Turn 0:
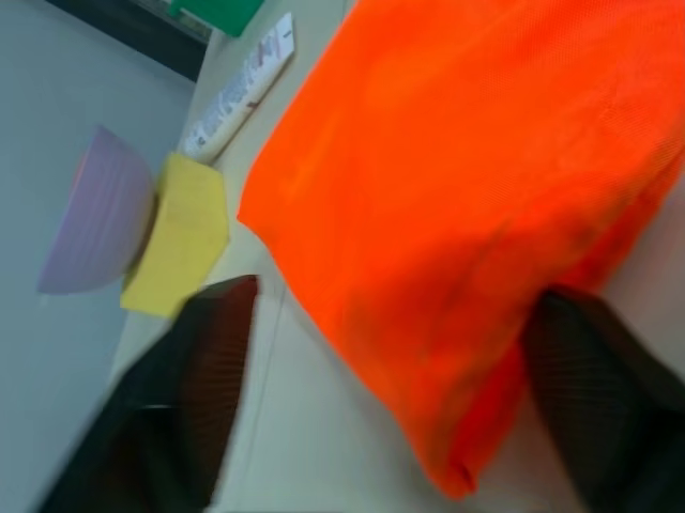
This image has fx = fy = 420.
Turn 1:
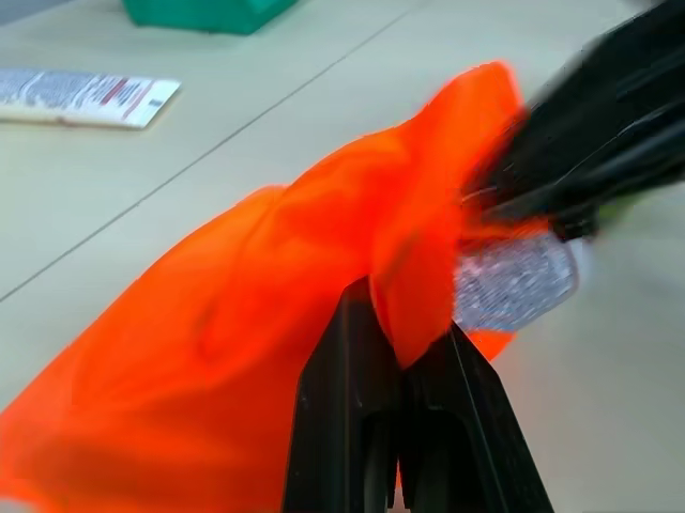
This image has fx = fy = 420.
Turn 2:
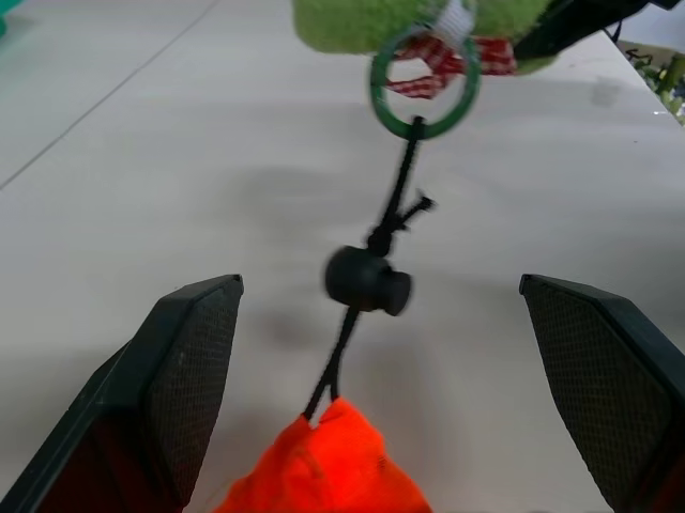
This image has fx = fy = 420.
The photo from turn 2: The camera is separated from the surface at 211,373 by 7.9 centimetres.
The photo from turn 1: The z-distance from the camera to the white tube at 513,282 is 11.0 centimetres.
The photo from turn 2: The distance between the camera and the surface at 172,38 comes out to 34.4 centimetres.
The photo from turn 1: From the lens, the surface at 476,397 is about 6.1 centimetres away.
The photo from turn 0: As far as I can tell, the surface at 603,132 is 7.9 centimetres from the camera.
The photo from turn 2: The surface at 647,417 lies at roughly 6.1 centimetres from the camera.
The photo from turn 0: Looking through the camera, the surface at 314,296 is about 15.8 centimetres away.
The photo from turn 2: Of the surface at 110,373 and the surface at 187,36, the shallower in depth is the surface at 110,373.
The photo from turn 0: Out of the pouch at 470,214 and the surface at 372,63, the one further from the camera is the surface at 372,63.
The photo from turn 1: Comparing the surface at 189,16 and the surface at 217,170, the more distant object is the surface at 189,16.
